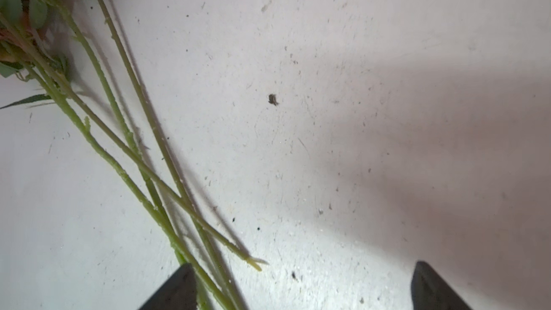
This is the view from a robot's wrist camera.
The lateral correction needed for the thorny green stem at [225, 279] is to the left.
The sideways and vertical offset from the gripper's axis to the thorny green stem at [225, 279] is 5.1cm to the left and 7.5cm down.
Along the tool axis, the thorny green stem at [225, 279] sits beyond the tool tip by 5.3cm.
